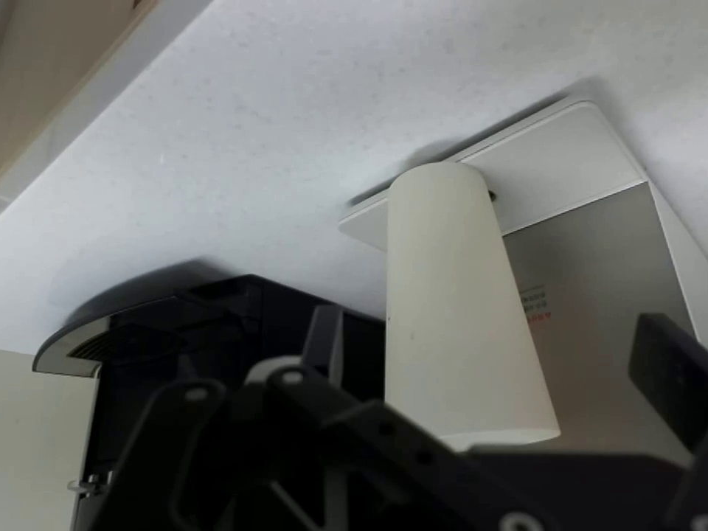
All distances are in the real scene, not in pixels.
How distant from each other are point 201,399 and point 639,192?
1.025 feet

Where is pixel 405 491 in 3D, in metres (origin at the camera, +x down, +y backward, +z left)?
(0.033, -0.079, -0.008)

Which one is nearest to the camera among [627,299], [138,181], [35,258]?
[627,299]

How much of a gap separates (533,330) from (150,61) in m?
0.272

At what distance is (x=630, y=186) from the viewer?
0.333 meters

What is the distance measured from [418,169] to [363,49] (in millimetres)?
74

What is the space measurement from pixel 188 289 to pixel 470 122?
319mm

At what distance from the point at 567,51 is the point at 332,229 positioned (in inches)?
8.33

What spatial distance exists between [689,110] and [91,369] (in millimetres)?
585

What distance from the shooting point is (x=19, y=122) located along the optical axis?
0.525 meters

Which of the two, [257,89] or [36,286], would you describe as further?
[36,286]

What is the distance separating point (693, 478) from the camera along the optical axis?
76mm

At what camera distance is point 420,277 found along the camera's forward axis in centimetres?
27.5

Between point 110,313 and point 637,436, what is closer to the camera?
point 637,436

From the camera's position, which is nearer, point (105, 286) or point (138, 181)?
point (138, 181)

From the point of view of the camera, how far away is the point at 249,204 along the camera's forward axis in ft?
1.257

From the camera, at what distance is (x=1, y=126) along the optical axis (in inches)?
22.83

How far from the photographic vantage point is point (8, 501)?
2.619ft

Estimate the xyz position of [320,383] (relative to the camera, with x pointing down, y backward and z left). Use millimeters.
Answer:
(25, -115, 7)

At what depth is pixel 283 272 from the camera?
486mm

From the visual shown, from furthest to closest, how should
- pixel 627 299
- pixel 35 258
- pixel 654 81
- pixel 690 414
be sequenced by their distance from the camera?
pixel 35 258 → pixel 627 299 → pixel 654 81 → pixel 690 414

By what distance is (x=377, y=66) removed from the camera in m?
0.270

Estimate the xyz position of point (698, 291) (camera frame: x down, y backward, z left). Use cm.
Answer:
(1.7, -34.3, -22.7)
